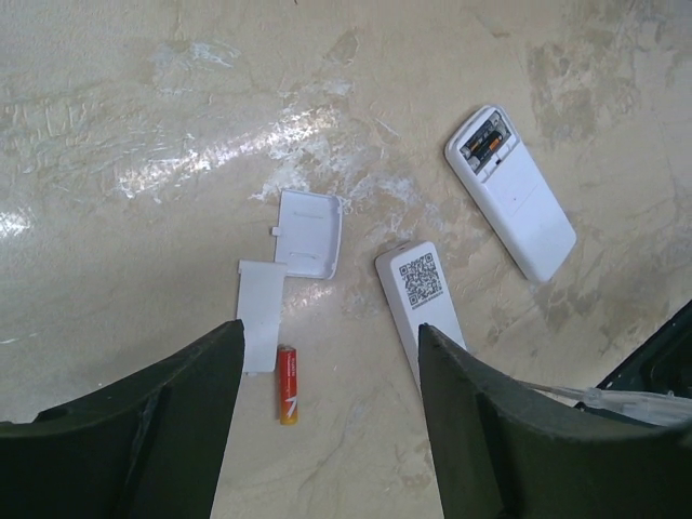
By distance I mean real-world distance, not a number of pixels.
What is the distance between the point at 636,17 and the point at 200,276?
17.04 inches

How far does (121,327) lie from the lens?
0.673 feet

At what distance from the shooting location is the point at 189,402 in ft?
0.32

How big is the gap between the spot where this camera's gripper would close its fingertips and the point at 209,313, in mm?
102

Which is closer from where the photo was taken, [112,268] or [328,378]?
[112,268]

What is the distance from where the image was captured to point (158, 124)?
8.15 inches

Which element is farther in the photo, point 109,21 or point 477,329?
point 477,329

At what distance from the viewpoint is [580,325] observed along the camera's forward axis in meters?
0.36

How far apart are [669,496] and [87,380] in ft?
0.74

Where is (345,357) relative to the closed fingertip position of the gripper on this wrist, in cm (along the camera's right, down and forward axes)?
(0.4, 3.4, 11.4)

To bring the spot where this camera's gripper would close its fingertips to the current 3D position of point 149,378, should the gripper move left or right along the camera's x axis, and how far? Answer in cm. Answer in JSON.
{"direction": "left", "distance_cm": 3.7}

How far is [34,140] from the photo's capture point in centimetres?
18.5

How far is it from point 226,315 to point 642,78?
0.42 meters

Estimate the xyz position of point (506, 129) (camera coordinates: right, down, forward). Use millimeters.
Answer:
(108, -94, 294)

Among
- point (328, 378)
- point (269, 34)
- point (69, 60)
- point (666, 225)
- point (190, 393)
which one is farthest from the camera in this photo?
point (666, 225)

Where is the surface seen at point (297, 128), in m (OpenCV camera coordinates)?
(-0.031, -0.077, 0.239)

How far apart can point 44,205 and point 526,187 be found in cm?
28.6

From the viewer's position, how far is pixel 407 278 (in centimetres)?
25.4

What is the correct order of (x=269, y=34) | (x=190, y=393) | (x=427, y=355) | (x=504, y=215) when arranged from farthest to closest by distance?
(x=504, y=215)
(x=269, y=34)
(x=427, y=355)
(x=190, y=393)

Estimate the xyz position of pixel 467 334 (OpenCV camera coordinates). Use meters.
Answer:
(0.083, 0.052, 0.307)

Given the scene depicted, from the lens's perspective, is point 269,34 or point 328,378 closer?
point 269,34

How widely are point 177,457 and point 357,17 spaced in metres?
0.25

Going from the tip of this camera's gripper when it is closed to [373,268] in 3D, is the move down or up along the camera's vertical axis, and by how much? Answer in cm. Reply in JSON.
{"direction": "up", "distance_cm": 2.1}

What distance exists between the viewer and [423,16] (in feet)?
0.90

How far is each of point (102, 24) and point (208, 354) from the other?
177mm

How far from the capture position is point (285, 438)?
248mm

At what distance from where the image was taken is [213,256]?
223 mm
